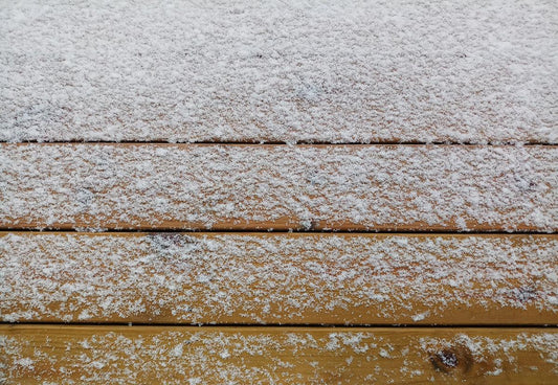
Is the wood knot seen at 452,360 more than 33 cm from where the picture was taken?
Yes.

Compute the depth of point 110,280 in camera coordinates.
73.4 cm, roughly.

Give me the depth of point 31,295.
Somewhere near 72.4 cm.

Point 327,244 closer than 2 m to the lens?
Yes.

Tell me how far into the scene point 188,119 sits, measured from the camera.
Point 188,119 sits about 84.7 cm away.

